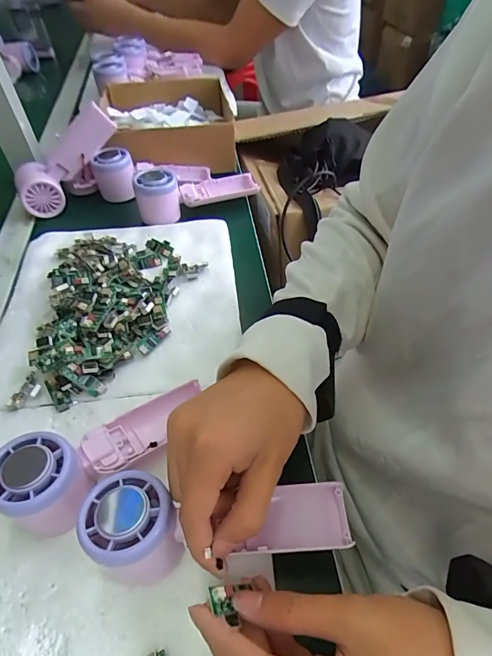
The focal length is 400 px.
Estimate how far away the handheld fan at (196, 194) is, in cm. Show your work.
Edge pixels: (133, 190), (259, 190)
Real span ≈ 17.1 cm
Span in the image = 259 - 133 = 126 px
Distance = focal length · real span / span in the image = 400 · 17.1 / 126 = 54.3 cm
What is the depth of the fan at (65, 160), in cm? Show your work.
Edge pixels: (23, 206), (113, 122)
Real span ≈ 16.7 cm
Span in the image = √((113 - 23)² + (206 - 122)²) = 123 px
Distance = focal length · real span / span in the image = 400 · 16.7 / 123 = 54.3 cm
